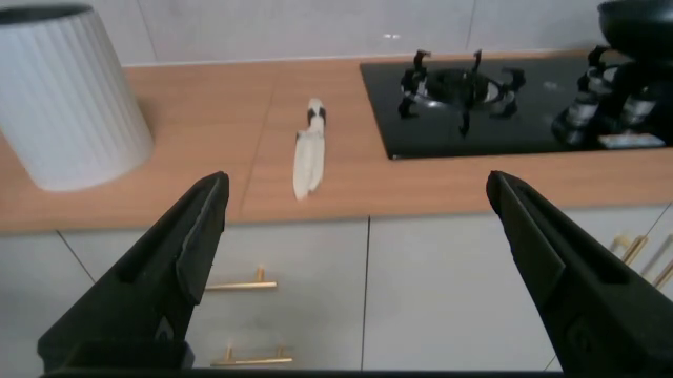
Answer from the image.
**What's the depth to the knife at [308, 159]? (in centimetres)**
About 45.9 centimetres

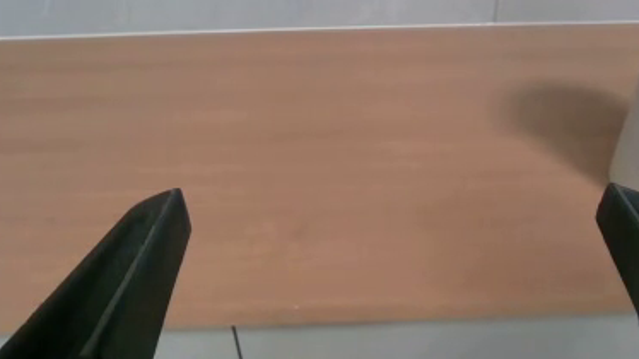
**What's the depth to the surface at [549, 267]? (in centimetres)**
About 41.1 centimetres

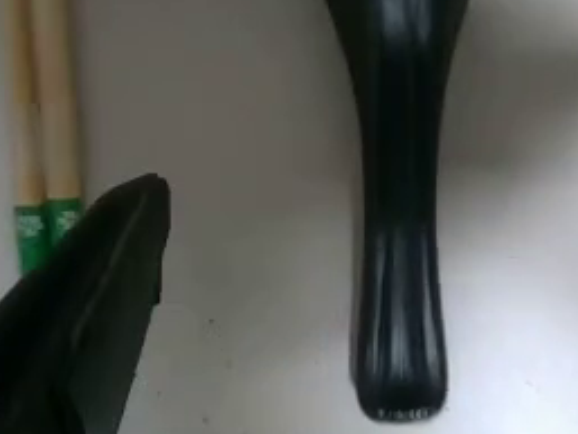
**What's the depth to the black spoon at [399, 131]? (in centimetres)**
About 16.5 centimetres

